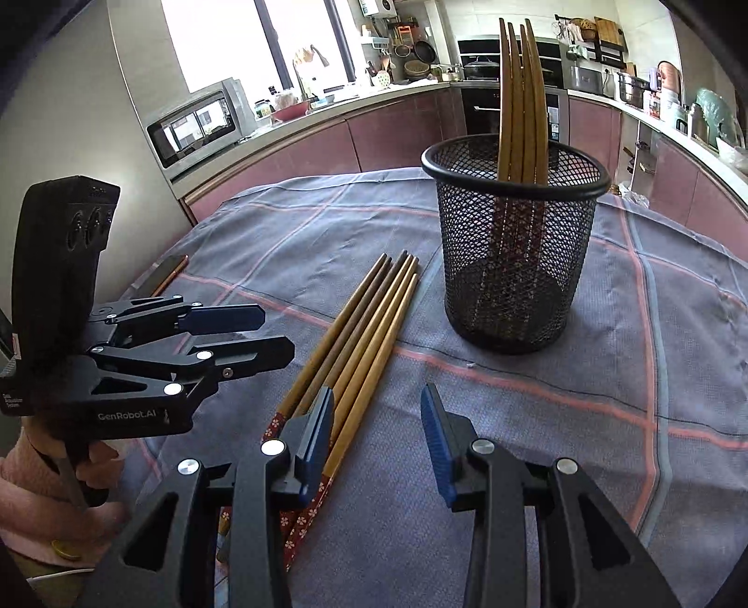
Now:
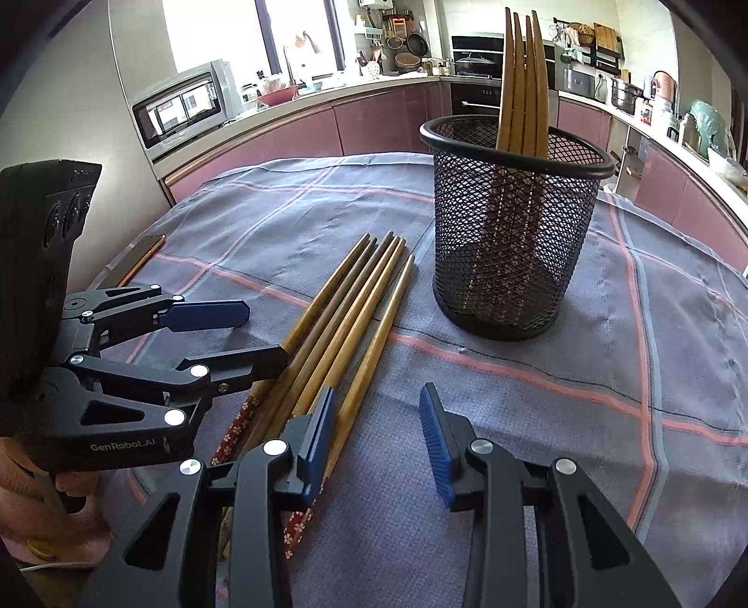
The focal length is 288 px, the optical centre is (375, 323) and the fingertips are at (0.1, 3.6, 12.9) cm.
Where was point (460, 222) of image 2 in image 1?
[465, 244]
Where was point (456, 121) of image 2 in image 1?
[457, 143]
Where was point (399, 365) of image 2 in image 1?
[412, 381]
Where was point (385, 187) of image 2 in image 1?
[399, 204]
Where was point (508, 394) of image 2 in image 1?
[514, 406]
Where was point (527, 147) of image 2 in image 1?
[528, 164]
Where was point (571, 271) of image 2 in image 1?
[574, 285]
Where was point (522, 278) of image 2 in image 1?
[527, 294]
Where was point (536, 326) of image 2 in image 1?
[542, 339]
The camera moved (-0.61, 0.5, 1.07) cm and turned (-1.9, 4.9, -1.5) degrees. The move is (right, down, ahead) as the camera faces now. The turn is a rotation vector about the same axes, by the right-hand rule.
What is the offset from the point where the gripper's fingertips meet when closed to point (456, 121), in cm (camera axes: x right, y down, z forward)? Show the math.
Match in image 1: (457, 143)
Lens distortion: too large to triangulate
Depth by eye ≈ 12.1 cm
Right of the camera ≈ 4.3 cm
Down from the camera ≈ -10.8 cm
From the fingertips = (right, down, depth) - fingertips = (4.3, -10.8, 12.1) - (0.1, 3.6, 12.9) = (4.2, -14.4, -0.8) cm
If I closed now, would that point be between the fingertips? no
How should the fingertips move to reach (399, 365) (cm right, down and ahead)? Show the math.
Match in image 1: (412, 381)
Lens distortion: small
Without the rotation = (412, 381) rotated by (1.9, -4.9, 1.5) degrees = (386, 371)
Disparity in x = 386 - 399 = -13 px
Pixels from centre = 386 - 375 = 11 px
Depth = (focal length × move right - pixels from centre × move ahead) / disparity = (288 × (-0.61) - 11 × 1.07) / (-13) = (-175.68 - 11.77) / (-13) = -187.45 / (-13) = 14.4 cm
Right of the camera = (x - centre x) × depth / focal length = (399 - 375) × 14.4 / 288 = 1.2 cm
Down from the camera = (y - centre y) × depth / focal length = (365 - 323) × 14.4 / 288 = 2.1 cm
From the fingertips = (right, down, depth) - fingertips = (1.2, 2.1, 14.4) - (0.1, 3.6, 12.9) = (1.1, -1.5, 1.5) cm
If I closed now, would that point be between the fingertips? no
